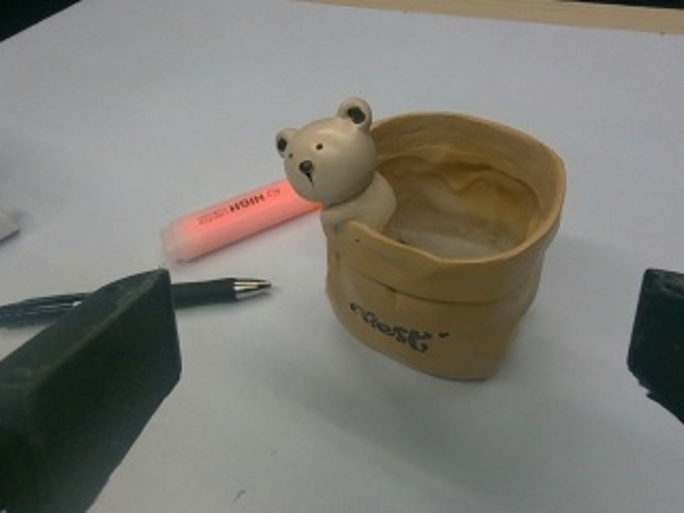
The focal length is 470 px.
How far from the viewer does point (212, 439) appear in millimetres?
182

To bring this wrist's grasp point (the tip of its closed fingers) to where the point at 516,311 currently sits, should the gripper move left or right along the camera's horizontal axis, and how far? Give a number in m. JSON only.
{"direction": "right", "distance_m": 0.044}

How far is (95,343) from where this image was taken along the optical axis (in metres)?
0.07

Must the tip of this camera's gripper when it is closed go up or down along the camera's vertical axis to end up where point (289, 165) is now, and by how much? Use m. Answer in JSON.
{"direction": "up", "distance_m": 0.034}

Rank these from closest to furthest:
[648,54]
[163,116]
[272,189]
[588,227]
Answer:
[588,227] → [272,189] → [648,54] → [163,116]

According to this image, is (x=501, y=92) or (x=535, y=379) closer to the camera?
(x=535, y=379)

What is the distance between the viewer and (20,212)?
30.0 centimetres

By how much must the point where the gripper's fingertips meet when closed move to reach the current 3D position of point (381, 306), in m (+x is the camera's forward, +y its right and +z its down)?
(0.043, 0.001, 0.009)

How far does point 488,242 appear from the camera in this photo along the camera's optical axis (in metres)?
0.20

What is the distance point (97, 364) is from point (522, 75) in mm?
319

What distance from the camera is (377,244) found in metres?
0.14

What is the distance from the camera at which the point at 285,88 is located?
0.35m

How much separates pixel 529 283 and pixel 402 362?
61 mm

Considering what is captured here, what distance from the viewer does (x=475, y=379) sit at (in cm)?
17.8

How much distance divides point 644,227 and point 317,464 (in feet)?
0.59

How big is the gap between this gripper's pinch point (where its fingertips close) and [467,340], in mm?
53

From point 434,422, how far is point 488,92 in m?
0.22

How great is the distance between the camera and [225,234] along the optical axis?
24.1 centimetres

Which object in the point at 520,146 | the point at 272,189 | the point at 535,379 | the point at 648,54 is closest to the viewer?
the point at 520,146

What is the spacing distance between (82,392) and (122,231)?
23.1cm

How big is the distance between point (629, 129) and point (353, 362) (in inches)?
8.09

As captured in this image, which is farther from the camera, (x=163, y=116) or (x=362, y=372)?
(x=163, y=116)

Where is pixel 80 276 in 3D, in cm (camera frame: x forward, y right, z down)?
(25.4, -14.1, 1.1)

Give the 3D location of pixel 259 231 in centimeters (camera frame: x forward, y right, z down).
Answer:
(25.0, -4.4, -1.3)

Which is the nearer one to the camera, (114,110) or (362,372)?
(362,372)

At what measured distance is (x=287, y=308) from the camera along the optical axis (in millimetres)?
217

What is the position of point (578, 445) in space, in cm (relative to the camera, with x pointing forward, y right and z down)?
(15.7, 8.2, 6.6)
